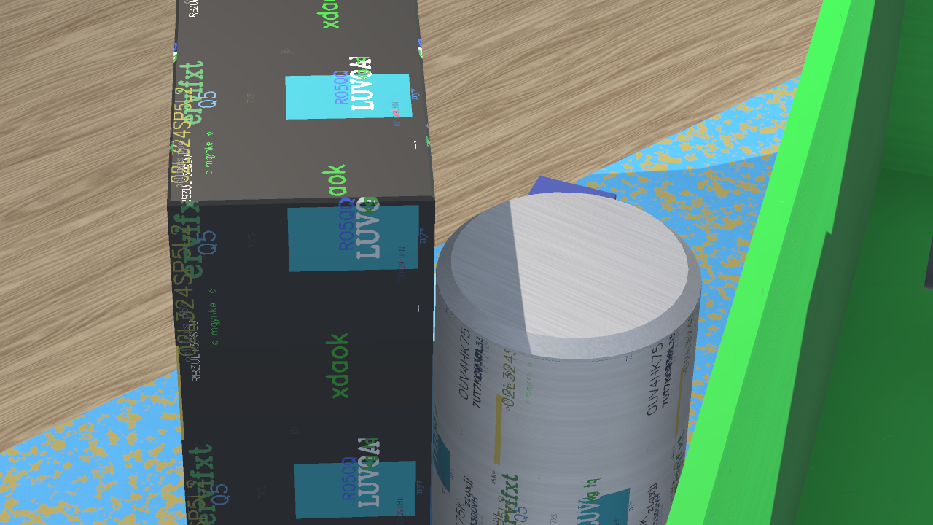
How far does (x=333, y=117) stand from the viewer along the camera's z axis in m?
0.597

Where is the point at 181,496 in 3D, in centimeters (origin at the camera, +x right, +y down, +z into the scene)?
(-8.8, 7.2, 79.8)

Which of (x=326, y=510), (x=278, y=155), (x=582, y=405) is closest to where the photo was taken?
(x=278, y=155)

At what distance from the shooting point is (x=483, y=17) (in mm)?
2256

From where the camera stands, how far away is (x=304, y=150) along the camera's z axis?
58.7cm

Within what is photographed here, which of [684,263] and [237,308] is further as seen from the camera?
[684,263]

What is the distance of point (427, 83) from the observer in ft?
7.127

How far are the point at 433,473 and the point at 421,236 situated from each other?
7.50 inches

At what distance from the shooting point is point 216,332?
59.3 cm

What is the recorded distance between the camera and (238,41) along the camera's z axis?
24.48 inches

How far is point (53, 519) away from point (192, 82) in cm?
22.6

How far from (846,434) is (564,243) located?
15.0 centimetres

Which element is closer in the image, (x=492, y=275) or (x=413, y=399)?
(x=413, y=399)

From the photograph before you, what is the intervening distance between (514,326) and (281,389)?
0.105 m

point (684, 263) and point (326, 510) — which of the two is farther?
point (684, 263)

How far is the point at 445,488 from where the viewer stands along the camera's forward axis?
0.745 metres

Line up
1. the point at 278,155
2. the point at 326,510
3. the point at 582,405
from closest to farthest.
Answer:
the point at 278,155 < the point at 326,510 < the point at 582,405

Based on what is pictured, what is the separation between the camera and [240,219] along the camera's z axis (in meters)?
0.574

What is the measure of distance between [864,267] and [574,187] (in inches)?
4.13

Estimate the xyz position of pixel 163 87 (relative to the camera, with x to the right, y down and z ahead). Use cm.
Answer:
(-25.4, -14.7, 216.0)

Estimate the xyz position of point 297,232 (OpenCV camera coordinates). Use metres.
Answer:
(-0.038, -0.007, 0.577)

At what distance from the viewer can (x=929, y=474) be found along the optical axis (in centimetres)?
80.8

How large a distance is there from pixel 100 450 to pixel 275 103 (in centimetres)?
24.3
